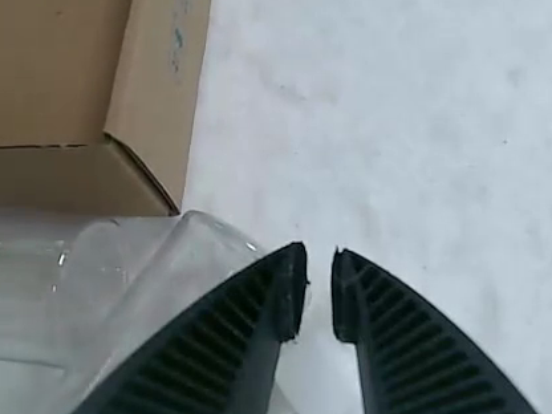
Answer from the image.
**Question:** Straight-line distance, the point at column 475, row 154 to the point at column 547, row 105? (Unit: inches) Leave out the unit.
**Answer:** 1.4

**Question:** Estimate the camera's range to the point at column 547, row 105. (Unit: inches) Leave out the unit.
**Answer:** 8.6

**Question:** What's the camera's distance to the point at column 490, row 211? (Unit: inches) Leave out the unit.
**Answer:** 8.1

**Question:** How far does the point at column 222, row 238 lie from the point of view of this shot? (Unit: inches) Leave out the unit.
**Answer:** 8.4

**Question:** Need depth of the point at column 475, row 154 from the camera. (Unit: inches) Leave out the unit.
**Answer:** 8.4

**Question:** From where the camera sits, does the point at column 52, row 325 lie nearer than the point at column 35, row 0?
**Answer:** Yes

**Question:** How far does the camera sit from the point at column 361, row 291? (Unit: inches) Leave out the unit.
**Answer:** 4.8

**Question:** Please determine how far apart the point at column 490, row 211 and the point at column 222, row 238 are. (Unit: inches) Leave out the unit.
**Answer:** 3.8

